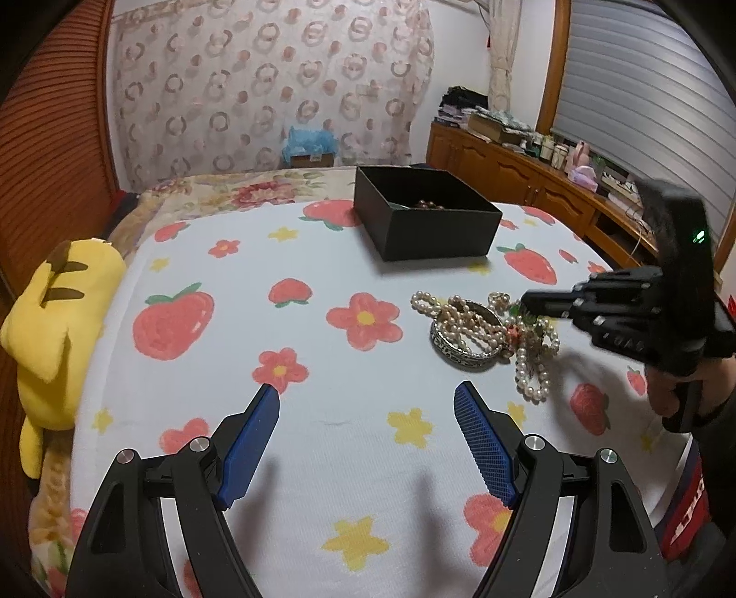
Question: how far is it the surface at 179,358 to the surface at 351,280
In centimetres, please. Number only.
Answer: 15.6

Question: Is the surface at 179,358 more remote from the camera than the surface at 435,530? Write 1 for yes and 0 for no.
Answer: 1

Question: Next, the distance between the surface at 435,530 and the surface at 162,421. In centimetres, please. Number only.
Answer: 17.3

Question: the depth at the surface at 567,177, in centimetres? Number only.
Answer: 114.9

Question: Depth comparison between the surface at 325,454 and the surface at 432,385: which is farther?
Answer: surface at 432,385

Question: Find the depth of the surface at 162,421. In centimetres, please. Number only.
Answer: 13.5

